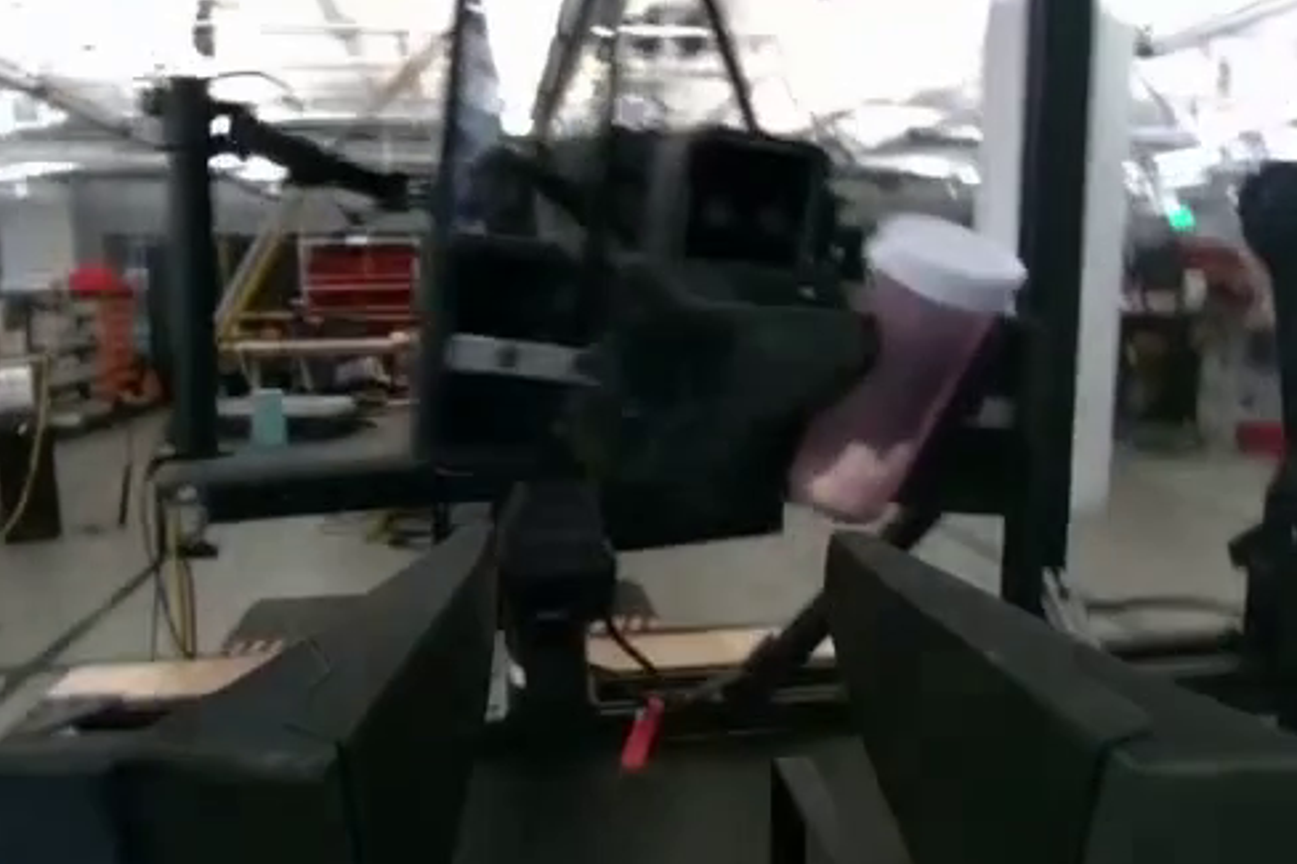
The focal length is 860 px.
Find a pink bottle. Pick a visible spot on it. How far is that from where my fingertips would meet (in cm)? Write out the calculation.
Where the fingertips would meet: at (666, 565), depth ~ 11.0 cm
Pink bottle: at (947, 275), depth ~ 15.9 cm
Ahead = object depth - fingertip depth = 15.9 - 11.0 = 4.9 cm
Right of the fingertips ~ 5.7 cm
Down from the fingertips ~ -4.5 cm
Straight-line distance = sqrt(ahead**2 + right**2 + down**2) = sqrt(4.9**2 + 5.7**2 + (-4.5)**2) = 8.8 cm
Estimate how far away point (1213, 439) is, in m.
4.758
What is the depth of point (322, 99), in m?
4.419
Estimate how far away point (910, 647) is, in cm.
8.2
